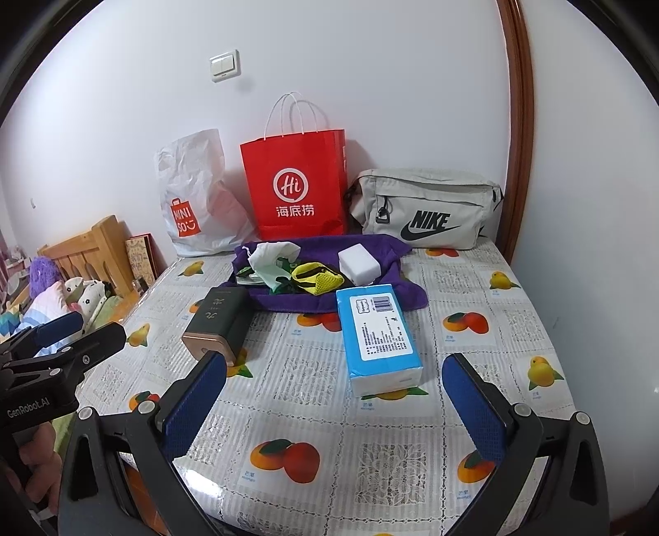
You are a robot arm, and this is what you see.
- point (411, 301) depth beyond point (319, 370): 7.8 cm
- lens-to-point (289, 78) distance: 50.0 cm
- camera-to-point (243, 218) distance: 62.6 cm
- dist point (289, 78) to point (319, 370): 67.9 cm
